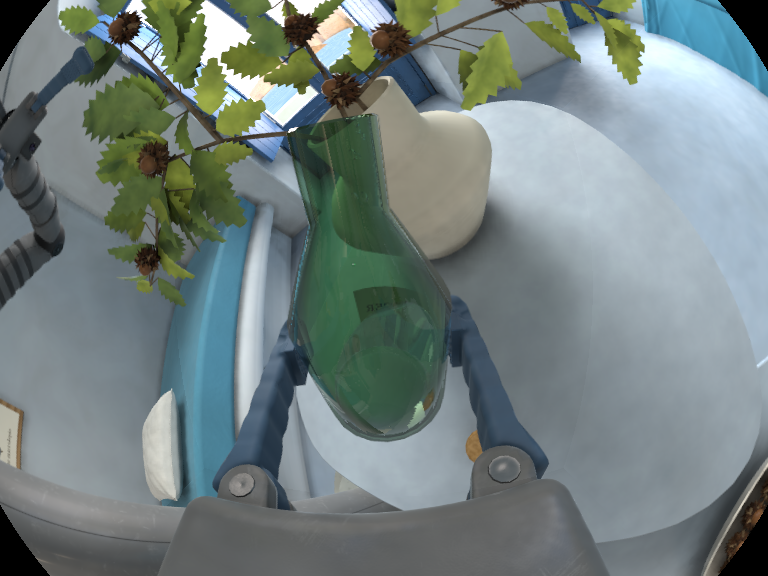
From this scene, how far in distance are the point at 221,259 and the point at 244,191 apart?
0.549m

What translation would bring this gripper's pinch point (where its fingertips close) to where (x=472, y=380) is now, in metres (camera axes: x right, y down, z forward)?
(0.043, 0.011, -0.072)

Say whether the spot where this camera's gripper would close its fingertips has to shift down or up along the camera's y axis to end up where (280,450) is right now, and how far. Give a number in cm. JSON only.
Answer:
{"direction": "down", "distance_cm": 4.1}

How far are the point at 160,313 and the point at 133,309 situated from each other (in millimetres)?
200

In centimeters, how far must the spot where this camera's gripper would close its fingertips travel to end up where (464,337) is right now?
6.5

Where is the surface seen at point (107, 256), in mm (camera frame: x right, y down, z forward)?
(-1795, -205, 1044)

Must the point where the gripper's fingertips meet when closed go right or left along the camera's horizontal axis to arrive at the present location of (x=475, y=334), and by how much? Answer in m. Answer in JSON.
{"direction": "right", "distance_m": 0.054}

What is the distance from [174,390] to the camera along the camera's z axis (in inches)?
33.16

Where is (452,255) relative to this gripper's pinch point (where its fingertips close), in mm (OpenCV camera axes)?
(105, -74, 196)

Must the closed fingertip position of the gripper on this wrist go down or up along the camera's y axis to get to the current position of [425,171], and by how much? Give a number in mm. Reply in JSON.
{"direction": "up", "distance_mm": 145}

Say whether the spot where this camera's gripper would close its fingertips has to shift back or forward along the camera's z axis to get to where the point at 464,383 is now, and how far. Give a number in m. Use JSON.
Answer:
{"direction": "forward", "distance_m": 0.116}

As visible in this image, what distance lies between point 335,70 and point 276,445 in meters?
0.302

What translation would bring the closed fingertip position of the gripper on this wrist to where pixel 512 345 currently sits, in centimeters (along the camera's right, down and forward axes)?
(15.3, 3.8, 10.0)

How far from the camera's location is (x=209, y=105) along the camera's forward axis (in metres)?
0.183

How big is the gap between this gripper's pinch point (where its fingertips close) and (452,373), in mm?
175

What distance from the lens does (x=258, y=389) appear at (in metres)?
0.107

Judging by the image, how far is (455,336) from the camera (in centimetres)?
13.6

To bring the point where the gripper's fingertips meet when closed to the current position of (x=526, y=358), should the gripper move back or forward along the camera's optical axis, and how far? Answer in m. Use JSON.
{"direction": "forward", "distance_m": 0.084}

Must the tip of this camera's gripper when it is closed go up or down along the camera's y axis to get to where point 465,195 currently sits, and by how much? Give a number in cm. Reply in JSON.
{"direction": "up", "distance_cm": 11.8}

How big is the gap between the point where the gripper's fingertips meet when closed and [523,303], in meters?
0.204
